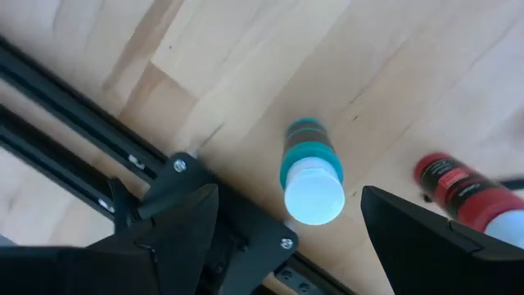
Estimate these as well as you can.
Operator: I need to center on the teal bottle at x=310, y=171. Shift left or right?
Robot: right
